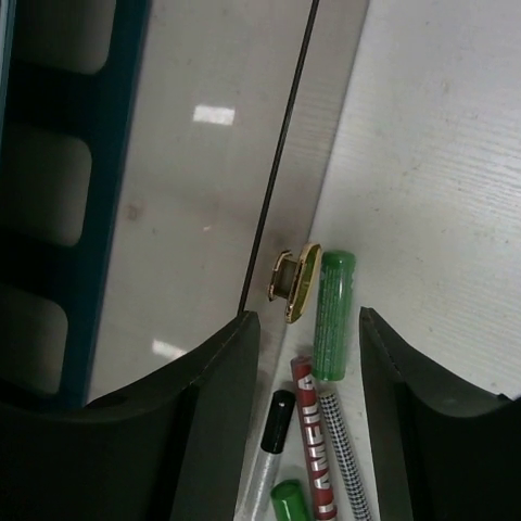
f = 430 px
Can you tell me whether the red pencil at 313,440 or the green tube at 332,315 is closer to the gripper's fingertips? The green tube
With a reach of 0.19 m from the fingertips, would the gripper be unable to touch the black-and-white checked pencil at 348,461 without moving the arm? Nope
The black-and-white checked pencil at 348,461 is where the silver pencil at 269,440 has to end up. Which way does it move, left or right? Right
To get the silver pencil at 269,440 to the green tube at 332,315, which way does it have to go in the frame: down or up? Up
